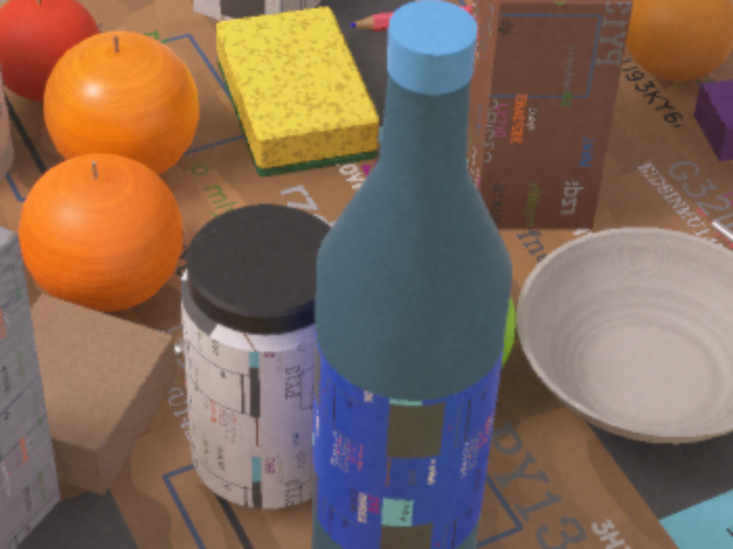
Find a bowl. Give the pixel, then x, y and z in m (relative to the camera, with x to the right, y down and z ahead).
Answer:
[656,333], at (0.151, 0.031, 0.896)

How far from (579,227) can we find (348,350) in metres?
0.322

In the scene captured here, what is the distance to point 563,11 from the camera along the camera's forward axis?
84.6 cm

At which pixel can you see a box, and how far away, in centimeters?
[544,55], 86.5 centimeters

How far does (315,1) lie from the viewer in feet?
3.554

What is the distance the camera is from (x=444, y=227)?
627 millimetres

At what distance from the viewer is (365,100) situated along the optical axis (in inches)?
38.51

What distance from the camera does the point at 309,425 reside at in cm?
77.2

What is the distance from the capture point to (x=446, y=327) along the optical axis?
0.642 meters

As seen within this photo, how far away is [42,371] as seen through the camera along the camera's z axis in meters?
0.826

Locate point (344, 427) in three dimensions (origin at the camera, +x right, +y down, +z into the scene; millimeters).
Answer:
(-9, 62, 695)

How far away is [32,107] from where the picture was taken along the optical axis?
39.80 inches

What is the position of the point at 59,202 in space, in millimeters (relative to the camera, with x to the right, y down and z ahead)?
(-150, -35, 853)

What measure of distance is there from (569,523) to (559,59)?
0.232m

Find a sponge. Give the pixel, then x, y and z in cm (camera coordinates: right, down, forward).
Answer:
(296, 92), at (-3.9, -10.3, 98.1)
